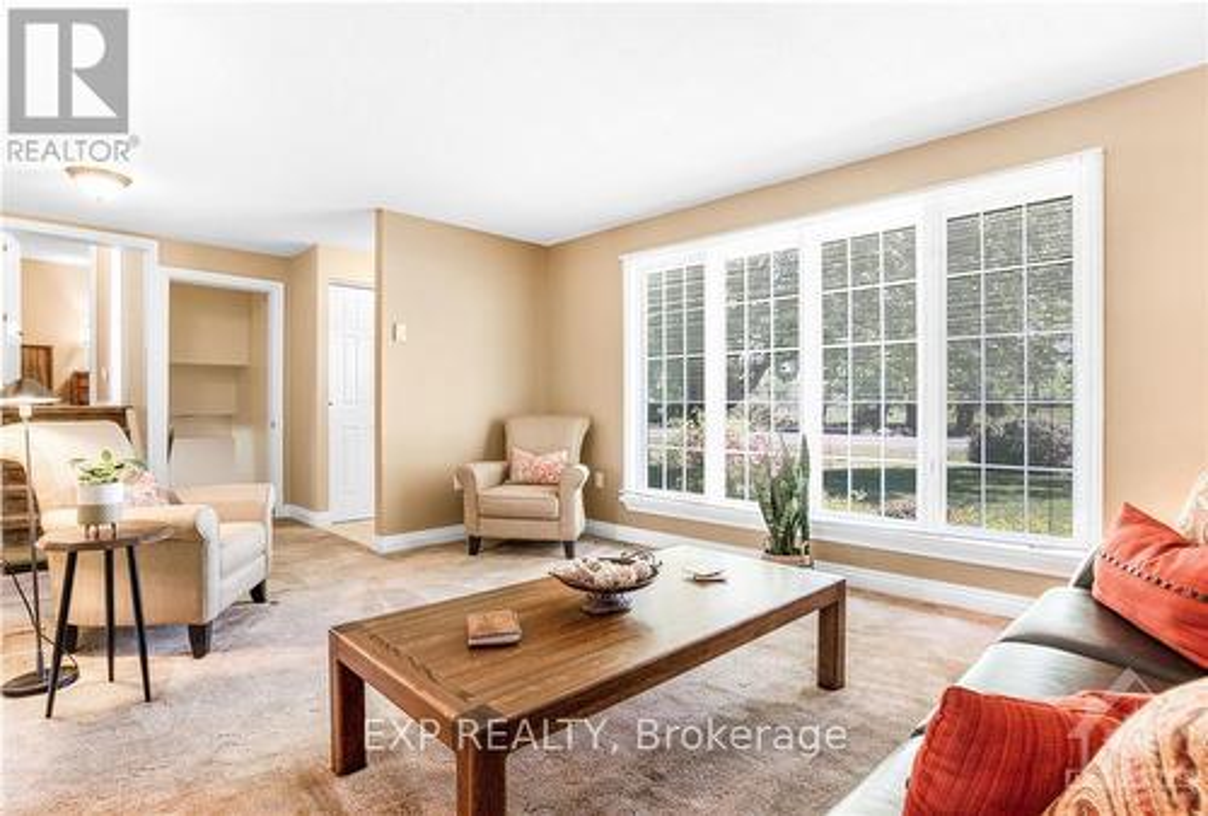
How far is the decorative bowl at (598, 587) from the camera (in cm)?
184.3
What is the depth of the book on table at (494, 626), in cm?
162.7
